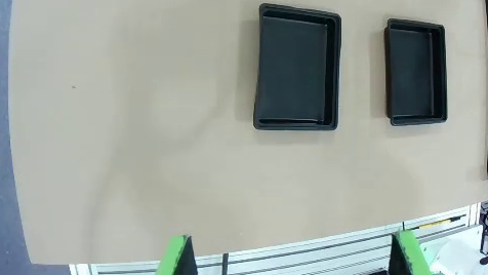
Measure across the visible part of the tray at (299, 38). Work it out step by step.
Actual span ≈ 18.8 cm
Opposite edges: (294, 129), (299, 9)
Span in pixels = √((299 - 294)² + (129 - 9)²) = 120 px
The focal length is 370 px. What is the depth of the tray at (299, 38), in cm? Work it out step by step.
Depth = focal length · actual span / span in pixels = 370 · 18.8 / 120 = 58.0 cm
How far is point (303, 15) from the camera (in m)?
0.568
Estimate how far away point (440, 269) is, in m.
0.874
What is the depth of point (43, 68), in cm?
45.2
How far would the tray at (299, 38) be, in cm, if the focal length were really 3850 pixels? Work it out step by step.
Depth = focal length · actual span / span in pixels = 3850 · 18.8 / 120 = 603.2 cm
